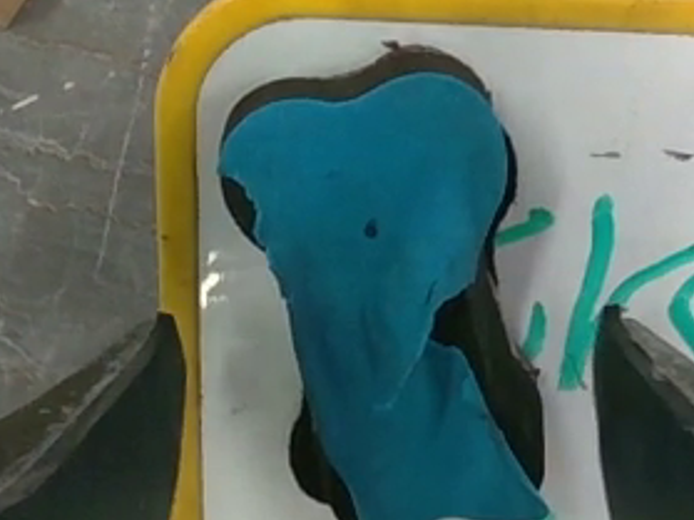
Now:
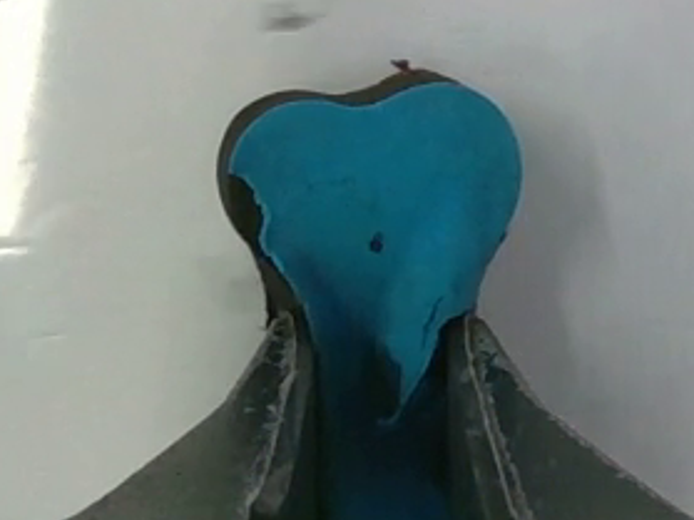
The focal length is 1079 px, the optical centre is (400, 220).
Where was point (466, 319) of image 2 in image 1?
on the gripper
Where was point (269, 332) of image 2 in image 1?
on the gripper
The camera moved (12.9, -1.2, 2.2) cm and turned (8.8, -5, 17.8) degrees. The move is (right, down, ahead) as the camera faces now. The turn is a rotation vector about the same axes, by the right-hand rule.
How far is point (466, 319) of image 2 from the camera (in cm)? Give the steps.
In image 1: it moves with the camera, so can't triangulate
Estimated depth: about 13.4 cm
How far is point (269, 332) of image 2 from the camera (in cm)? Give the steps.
In image 1: it moves with the camera, so can't triangulate
Estimated depth: about 13.6 cm
